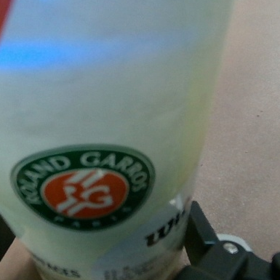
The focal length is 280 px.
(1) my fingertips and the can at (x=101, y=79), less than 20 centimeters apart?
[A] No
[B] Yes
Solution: B
